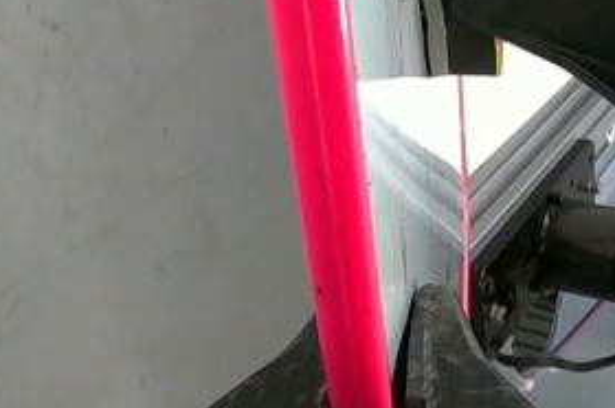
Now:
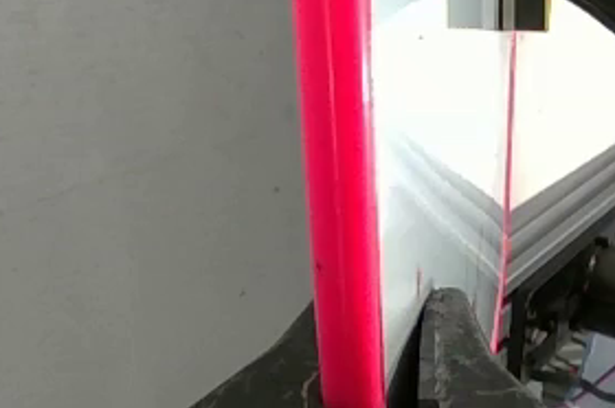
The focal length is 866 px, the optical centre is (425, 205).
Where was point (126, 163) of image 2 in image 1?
out of view
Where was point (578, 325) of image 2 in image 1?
[540, 286]
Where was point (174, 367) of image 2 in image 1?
out of view
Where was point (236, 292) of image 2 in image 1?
[135, 383]
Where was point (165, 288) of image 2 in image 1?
[49, 407]
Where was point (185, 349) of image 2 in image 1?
out of view
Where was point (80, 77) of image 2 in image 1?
out of view
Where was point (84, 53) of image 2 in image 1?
out of view
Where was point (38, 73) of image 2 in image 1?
out of view
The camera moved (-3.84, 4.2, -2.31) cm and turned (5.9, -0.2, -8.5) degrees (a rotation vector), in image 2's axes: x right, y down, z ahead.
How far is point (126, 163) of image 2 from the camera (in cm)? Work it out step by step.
Same point in image 1: out of view, so can't triangulate
Estimated depth ~ 24.4 cm
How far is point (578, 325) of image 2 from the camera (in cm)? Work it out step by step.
Same point in image 1: (540, 286)
Lens distortion: small
Corrected for the turn = (540, 286) rotated by (-5.9, 0.2, 8.5) degrees = (525, 394)
Shift in y = 394 - 325 = 69 px
Pixels from centre = 394 - 205 = 189 px
Depth = (focal length * move down - pixels from centre * move ahead) / shift = (866 * 4.2 - 189 * (-2.31)) / 69 = (3637.2 - (-436.59)) / 69 = 4073.79 / 69 = 59.0 cm
